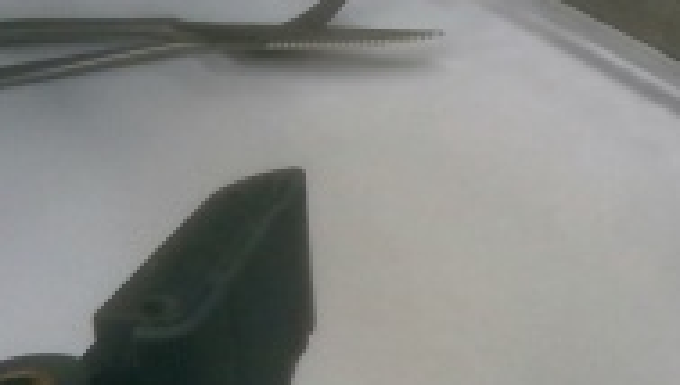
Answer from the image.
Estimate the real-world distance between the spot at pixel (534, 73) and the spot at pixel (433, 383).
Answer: I'd say 0.138 m.
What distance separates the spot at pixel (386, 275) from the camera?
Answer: It's 0.245 m away.
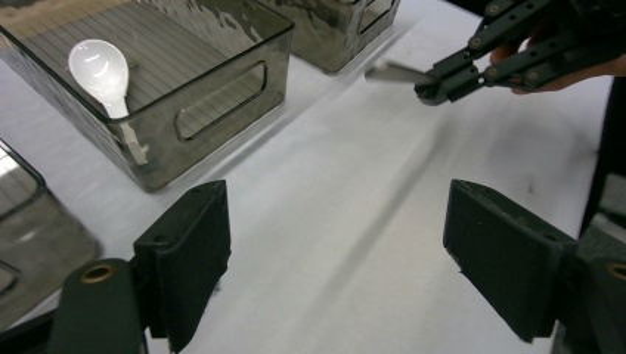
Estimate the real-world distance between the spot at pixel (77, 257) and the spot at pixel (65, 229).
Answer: I'd say 0.028 m.
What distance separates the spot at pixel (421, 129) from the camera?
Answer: It's 0.309 m away.
